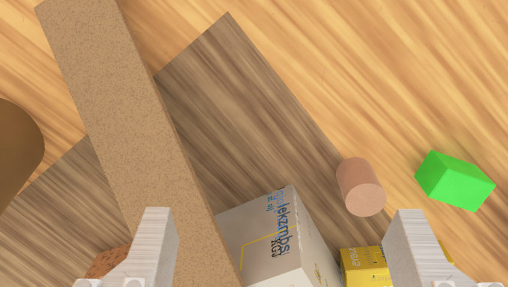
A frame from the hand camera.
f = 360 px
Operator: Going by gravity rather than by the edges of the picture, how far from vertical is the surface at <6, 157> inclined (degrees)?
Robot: 9
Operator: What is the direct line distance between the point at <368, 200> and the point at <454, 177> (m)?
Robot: 0.057
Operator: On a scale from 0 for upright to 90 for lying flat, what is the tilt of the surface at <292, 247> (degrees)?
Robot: 0
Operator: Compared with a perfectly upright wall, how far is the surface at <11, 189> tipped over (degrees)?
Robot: 8
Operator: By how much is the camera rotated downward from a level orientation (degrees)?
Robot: 64
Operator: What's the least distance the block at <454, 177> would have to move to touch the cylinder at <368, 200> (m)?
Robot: 0.030
